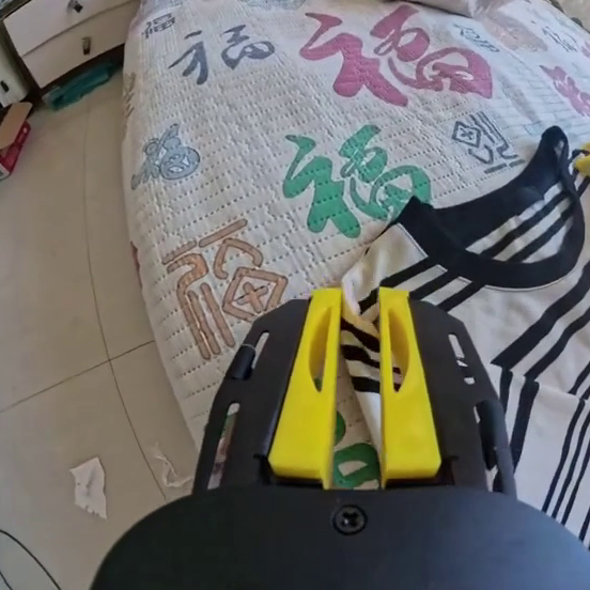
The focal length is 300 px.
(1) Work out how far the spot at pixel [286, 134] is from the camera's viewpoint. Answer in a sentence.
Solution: Along the camera's viewing axis, the spot at pixel [286, 134] is 0.237 metres out.
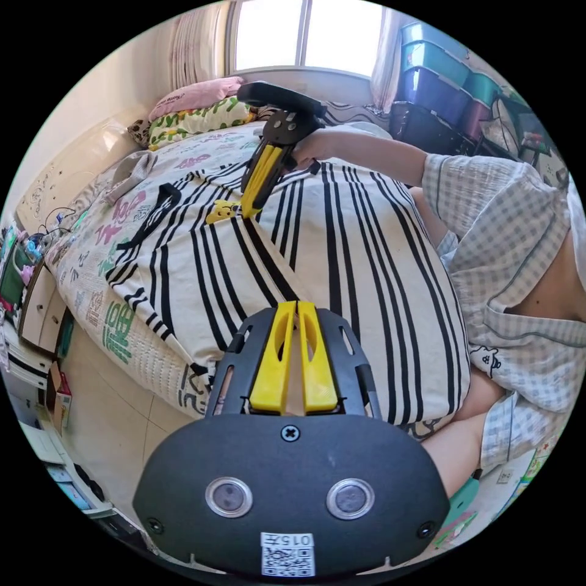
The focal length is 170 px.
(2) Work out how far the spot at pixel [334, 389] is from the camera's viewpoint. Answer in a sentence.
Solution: Along the camera's viewing axis, the spot at pixel [334, 389] is 0.066 metres out.
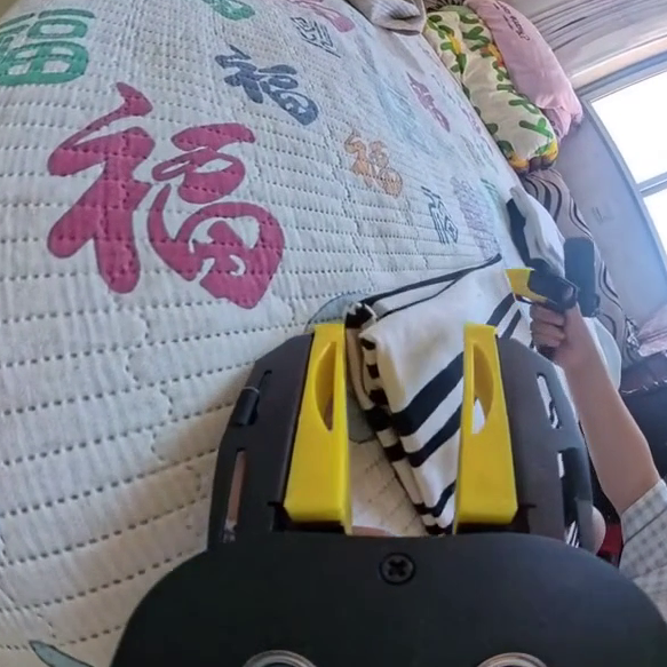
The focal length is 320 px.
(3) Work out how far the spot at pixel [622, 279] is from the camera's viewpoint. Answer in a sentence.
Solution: Along the camera's viewing axis, the spot at pixel [622, 279] is 1.264 metres out.
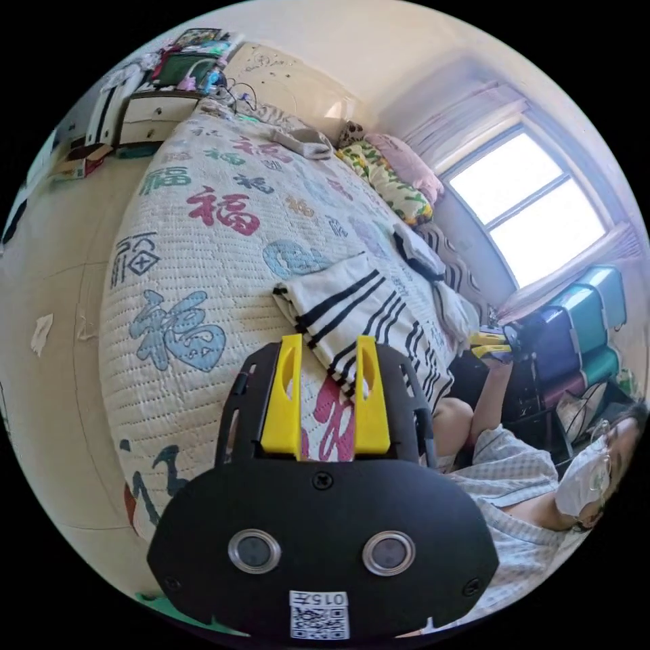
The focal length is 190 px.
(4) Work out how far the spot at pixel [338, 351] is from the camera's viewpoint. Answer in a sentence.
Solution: Along the camera's viewing axis, the spot at pixel [338, 351] is 0.241 metres out.
